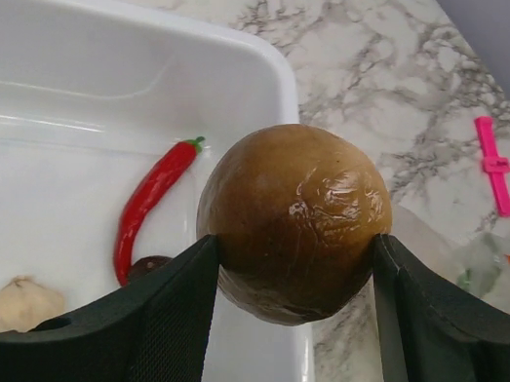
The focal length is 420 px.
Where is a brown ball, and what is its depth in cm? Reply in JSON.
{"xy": [294, 220], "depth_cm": 13.5}
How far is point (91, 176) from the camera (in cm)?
39.0
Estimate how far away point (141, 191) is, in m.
0.38
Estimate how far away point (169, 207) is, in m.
0.41
